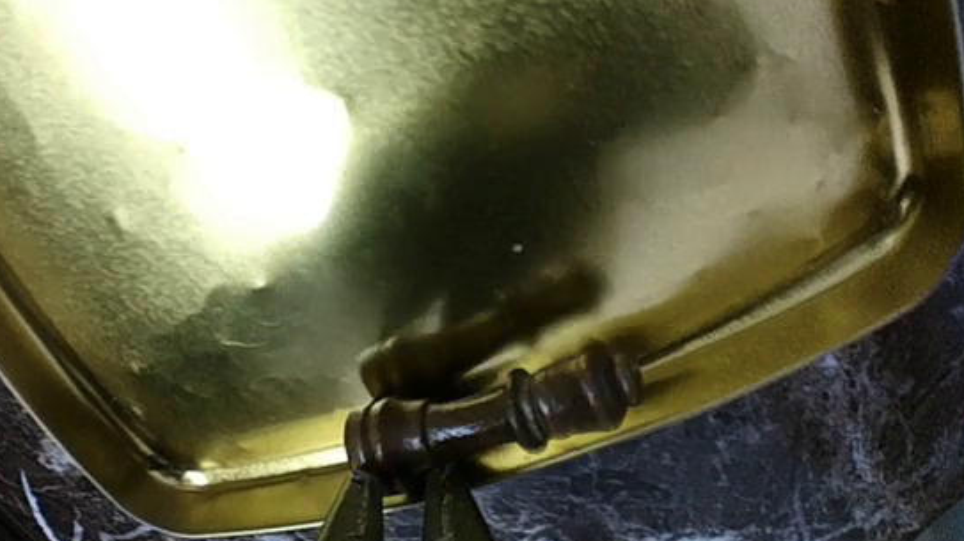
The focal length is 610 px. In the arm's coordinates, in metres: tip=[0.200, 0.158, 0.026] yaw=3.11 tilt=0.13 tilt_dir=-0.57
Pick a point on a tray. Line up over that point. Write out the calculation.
Tray: at (252, 68)
Going straight down, the gripper lands at: (403, 491)
Error right in the picture ≈ -0.023 m
Error up in the picture ≈ 0.067 m
Picture right, in the arm's axes = (cos(yaw), sin(yaw)) = (cos(3.11), sin(3.11)) = (-1.000, 0.032)
Picture up, in the arm's axes = (-sin(yaw), cos(yaw)) = (-0.032, -1.000)
Move = error right × picture right + error up × picture up = -0.023 × (-1.000, 0.032) + 0.067 × (-0.032, -1.000) = (0.021, -0.068) m
Target = tip + move = (0.200, 0.158) + (0.021, -0.068) = (0.221, 0.090) m
Distance to move = √(0.021² + (-0.068)²) = 0.071 m
Lined up before the move (within 0.02 m)? 0.071 ≥ 0.02, so no
